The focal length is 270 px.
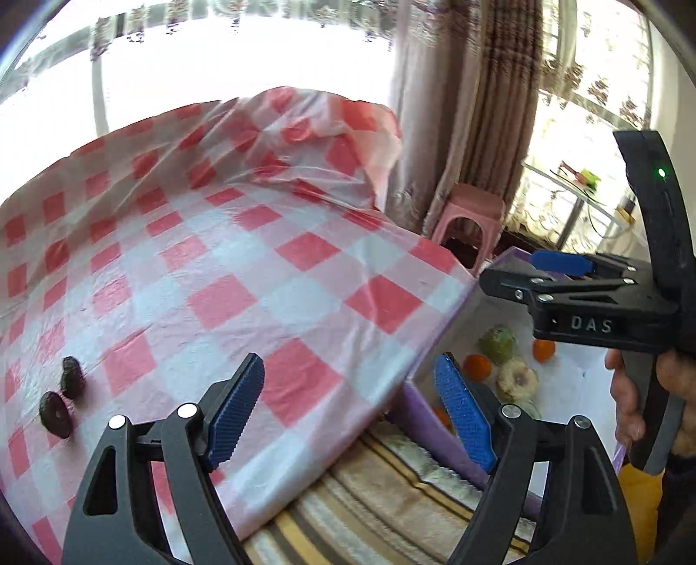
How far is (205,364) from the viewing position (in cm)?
18.7

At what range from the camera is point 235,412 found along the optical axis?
0.273 feet

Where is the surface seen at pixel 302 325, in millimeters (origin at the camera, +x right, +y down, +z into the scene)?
(-40, 31, 226)

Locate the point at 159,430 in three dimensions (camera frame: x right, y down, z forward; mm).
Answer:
(-62, 47, 62)

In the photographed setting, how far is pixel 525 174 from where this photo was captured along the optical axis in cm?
128.3

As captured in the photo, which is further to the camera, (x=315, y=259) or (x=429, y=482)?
(x=315, y=259)

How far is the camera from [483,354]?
0.342m

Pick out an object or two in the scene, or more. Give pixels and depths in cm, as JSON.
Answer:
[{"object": "striped cloth", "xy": [392, 500], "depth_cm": 13.3}, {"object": "red-checked tablecloth", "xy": [244, 278], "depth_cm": 26.1}]

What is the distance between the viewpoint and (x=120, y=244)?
0.969 ft

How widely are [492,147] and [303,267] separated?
142.6cm

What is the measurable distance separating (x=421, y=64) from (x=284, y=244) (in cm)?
89.0

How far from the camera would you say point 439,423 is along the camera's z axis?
0.528 feet

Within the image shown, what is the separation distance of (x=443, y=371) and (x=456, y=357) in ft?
0.849

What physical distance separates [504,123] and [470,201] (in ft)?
1.866

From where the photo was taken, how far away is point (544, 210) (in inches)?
54.31

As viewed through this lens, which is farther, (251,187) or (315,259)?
(251,187)

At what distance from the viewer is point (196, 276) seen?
25.8 centimetres

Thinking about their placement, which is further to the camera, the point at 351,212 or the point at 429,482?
the point at 351,212
